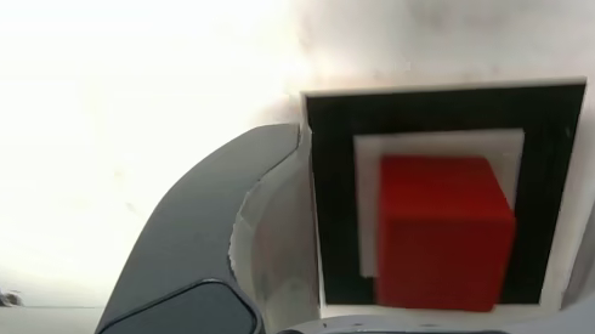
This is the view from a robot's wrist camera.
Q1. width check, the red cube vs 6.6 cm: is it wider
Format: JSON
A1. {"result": false}

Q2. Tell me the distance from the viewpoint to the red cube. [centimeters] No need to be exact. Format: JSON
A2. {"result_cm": 15}

